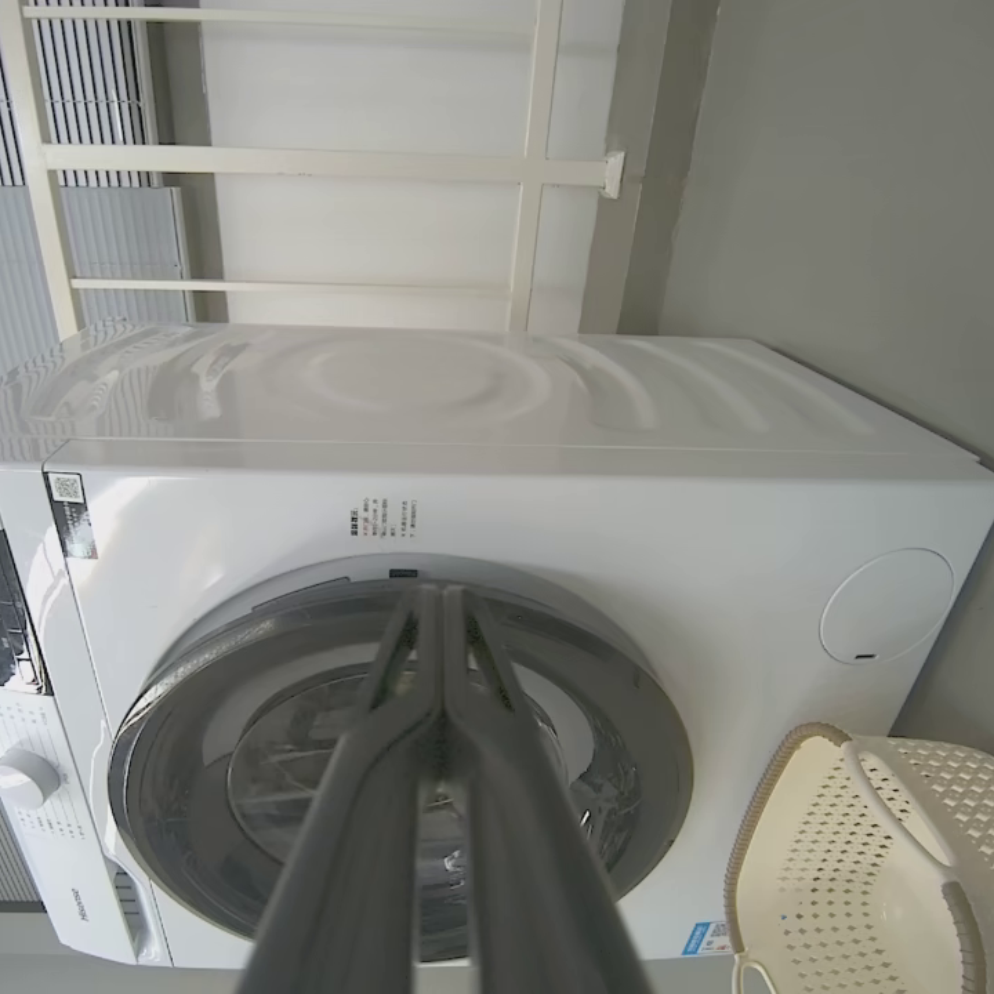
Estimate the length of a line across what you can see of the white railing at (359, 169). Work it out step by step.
Actual span ≈ 88.7 cm
Endpoints: (25, 169), (621, 169)
Apparent span = 621 − 25 = 596 px
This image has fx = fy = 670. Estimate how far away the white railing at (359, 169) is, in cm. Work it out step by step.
Depth = focal length × actual span / apparent span = 670 × 88.7 / 596 = 99.7 cm
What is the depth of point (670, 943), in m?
0.675
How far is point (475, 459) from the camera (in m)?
0.443
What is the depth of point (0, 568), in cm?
46.1
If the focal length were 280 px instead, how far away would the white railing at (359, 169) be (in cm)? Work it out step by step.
Depth = focal length × actual span / apparent span = 280 × 88.7 / 596 = 41.7 cm
